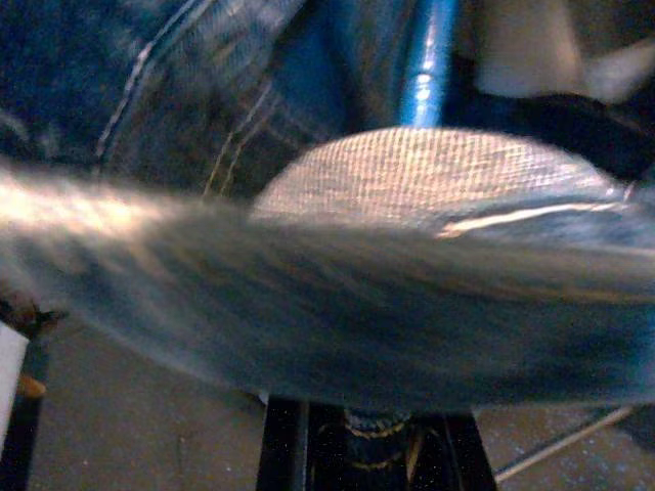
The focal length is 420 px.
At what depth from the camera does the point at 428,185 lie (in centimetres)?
6.8

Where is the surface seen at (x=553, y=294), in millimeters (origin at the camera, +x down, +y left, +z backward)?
(7, -31, -59)

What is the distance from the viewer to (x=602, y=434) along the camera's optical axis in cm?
72.1

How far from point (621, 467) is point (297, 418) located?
85.8 cm

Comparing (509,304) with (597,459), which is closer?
(509,304)

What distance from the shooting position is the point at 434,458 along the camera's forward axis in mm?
69

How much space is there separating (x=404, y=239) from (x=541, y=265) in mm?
20

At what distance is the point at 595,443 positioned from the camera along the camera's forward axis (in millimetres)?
715

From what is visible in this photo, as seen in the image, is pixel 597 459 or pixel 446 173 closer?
pixel 446 173

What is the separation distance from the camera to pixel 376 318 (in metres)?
0.063

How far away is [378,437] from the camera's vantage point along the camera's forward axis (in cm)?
6.9

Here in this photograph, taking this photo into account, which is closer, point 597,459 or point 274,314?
point 274,314

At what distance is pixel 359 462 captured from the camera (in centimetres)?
6.9

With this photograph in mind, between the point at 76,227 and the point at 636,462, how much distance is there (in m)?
0.904

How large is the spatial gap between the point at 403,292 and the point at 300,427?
3.0 centimetres

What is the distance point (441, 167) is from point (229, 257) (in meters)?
0.037

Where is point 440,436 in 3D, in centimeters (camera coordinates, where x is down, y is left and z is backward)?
(3.2, -1.8, -6.9)

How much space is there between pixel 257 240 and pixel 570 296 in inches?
1.80

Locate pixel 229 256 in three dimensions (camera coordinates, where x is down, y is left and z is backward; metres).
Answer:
(0.002, 0.015, -0.063)

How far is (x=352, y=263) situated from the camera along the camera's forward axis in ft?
0.201

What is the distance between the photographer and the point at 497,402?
0.068 meters
